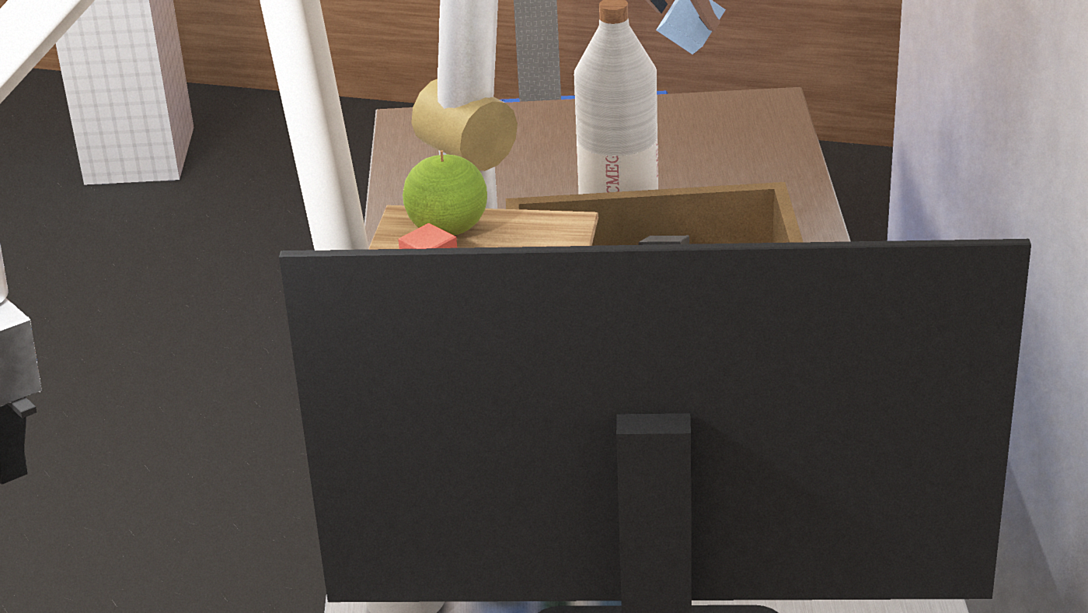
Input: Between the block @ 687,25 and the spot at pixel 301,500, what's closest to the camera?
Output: block @ 687,25
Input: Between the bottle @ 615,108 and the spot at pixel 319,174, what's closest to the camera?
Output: spot at pixel 319,174
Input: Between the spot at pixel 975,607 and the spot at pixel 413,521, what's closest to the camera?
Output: spot at pixel 413,521
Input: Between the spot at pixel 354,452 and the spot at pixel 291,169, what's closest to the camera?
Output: spot at pixel 354,452
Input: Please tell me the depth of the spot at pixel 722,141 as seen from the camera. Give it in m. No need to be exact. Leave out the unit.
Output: 2.4
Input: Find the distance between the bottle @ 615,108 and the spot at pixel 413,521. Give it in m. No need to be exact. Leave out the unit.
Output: 0.7
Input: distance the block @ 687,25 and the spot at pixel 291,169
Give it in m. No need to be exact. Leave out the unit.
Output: 2.2
